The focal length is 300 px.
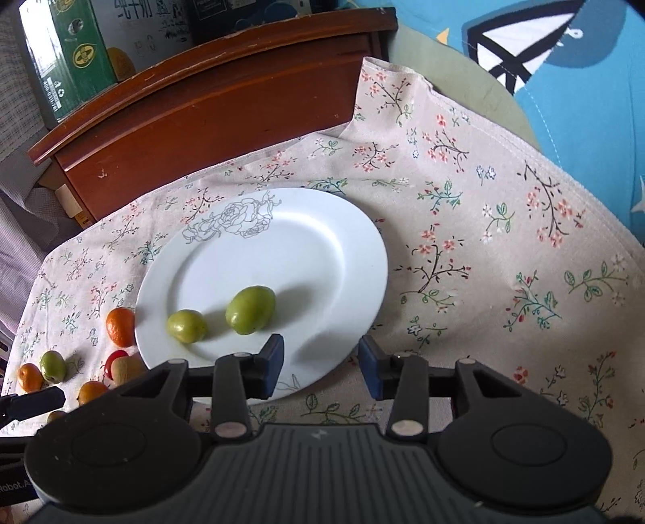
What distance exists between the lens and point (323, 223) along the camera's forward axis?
0.255m

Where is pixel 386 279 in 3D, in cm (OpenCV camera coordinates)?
(4.5, 0.6, 19.4)

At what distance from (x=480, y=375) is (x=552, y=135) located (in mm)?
144

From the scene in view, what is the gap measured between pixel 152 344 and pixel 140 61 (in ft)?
1.145

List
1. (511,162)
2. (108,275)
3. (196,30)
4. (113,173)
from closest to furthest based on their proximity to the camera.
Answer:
(511,162) → (108,275) → (113,173) → (196,30)

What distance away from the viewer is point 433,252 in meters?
0.222

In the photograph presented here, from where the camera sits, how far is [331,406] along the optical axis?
162 mm

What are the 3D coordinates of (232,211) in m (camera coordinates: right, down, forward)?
(-0.084, -0.058, 0.283)

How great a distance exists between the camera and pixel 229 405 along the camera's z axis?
66 mm

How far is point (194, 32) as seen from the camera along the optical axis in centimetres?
40.6

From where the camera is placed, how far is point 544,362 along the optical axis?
14.4 cm

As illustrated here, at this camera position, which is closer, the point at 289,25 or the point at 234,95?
the point at 289,25

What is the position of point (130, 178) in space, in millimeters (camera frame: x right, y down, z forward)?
(-253, -125, 333)

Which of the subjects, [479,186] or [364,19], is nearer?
[479,186]

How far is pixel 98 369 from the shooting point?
0.203 meters

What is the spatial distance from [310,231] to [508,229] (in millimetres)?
161

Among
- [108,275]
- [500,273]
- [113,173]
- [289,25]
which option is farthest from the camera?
[113,173]

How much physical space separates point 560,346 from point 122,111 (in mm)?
474

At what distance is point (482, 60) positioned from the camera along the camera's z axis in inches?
5.77

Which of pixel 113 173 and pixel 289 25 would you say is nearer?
pixel 289 25

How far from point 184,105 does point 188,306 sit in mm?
234

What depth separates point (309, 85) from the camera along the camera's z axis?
11.95 inches

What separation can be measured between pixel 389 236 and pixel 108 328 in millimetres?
245
